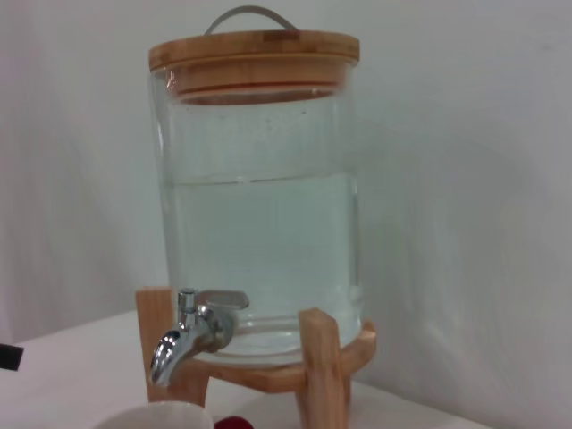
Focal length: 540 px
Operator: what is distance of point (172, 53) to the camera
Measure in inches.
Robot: Point (172, 53) sits about 13.8 inches away.
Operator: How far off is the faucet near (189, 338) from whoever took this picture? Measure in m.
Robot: The faucet near (189, 338) sits about 0.349 meters away.
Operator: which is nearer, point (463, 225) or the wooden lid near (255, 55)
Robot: The wooden lid near (255, 55) is closest.
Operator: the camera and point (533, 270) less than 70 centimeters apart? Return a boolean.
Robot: True
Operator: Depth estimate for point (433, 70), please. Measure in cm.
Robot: I'd estimate 47.4 centimeters.
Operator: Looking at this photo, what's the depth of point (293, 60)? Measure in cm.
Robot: Somewhere near 34.2 centimeters.
